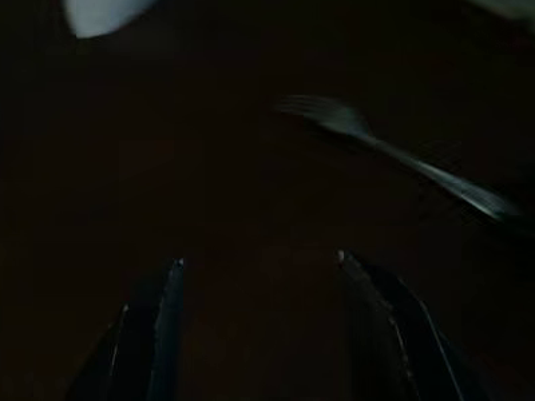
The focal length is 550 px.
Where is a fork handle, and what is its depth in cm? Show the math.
Location: (486, 201)
Edges: (372, 136), (511, 216)
Size in the image = sqrt((511 - 372)**2 + (216 - 136)**2) = 160 px
Real size ~ 8.6 cm
Distance from the camera = focal length * real size / size in the image = 550 * 8.6 / 160 = 29.6 cm
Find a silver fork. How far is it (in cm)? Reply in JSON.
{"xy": [331, 114], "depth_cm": 34.0}
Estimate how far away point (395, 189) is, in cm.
30.0
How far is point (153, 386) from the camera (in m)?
0.073
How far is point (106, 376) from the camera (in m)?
0.075
